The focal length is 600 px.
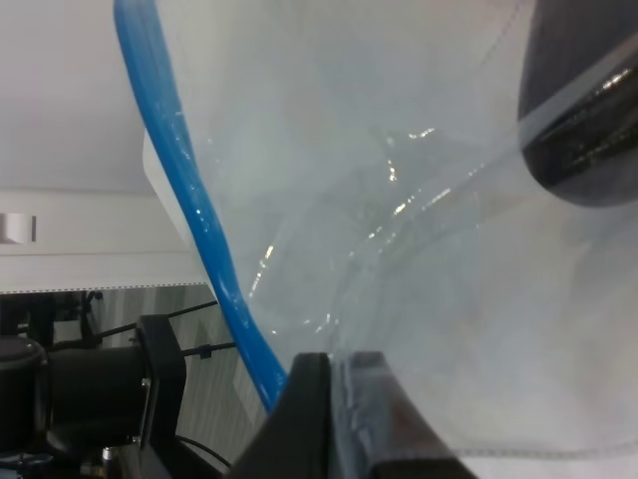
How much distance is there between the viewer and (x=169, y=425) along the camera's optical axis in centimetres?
60.9

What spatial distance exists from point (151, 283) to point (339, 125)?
1416 mm

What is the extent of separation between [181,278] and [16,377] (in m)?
1.234

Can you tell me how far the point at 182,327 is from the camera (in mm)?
3299

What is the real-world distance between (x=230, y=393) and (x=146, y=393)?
7.806 ft

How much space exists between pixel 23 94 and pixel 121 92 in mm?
132

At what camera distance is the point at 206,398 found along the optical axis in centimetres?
320.6

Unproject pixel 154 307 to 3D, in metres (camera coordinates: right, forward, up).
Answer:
(-1.173, 4.344, -0.463)

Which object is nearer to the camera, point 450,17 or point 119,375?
point 450,17

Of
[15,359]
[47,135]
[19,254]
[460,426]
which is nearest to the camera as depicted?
[460,426]

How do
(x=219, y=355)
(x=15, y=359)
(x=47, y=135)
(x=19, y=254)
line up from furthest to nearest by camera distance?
(x=219, y=355) > (x=19, y=254) > (x=47, y=135) > (x=15, y=359)

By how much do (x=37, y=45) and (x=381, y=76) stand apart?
2.151 ft

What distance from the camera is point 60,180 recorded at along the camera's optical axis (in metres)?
0.961

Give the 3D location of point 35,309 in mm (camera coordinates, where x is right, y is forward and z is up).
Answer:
(-3122, 6733, -736)

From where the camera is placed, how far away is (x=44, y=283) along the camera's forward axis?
1.564 metres

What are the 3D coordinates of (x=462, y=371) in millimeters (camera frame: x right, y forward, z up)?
(69, 288, -61)

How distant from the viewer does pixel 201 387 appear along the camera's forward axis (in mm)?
3270

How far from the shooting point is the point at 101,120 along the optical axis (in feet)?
3.013

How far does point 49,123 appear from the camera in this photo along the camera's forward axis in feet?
2.945

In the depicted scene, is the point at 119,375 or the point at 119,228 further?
the point at 119,228

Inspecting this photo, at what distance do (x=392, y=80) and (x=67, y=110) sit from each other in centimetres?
69.5

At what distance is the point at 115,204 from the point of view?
152.9 centimetres

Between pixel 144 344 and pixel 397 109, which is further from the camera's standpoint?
pixel 144 344
